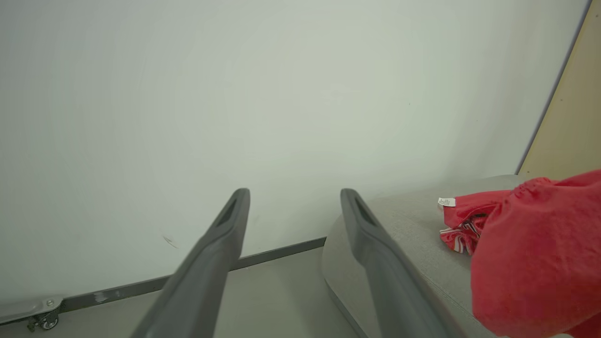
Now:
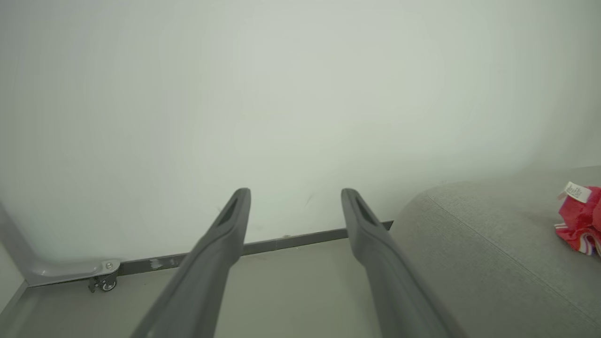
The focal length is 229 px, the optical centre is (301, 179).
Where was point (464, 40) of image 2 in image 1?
[376, 81]
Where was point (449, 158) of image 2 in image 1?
[377, 176]
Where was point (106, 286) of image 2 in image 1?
[47, 324]
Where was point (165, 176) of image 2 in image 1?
[107, 209]
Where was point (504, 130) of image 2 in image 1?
[420, 151]
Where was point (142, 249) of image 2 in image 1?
[85, 283]
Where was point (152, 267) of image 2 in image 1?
[96, 301]
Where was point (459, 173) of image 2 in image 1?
[388, 188]
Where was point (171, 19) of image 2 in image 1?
[112, 67]
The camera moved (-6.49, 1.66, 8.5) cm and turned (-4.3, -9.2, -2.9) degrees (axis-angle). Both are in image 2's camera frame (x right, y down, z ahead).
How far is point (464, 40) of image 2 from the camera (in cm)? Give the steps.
Same point in image 1: (376, 81)
Lens distortion: too large to triangulate
Depth ~ 64.4 cm
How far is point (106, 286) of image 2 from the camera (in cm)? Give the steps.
Same point in image 1: (47, 324)
Lens distortion: too large to triangulate
Depth ~ 61.7 cm
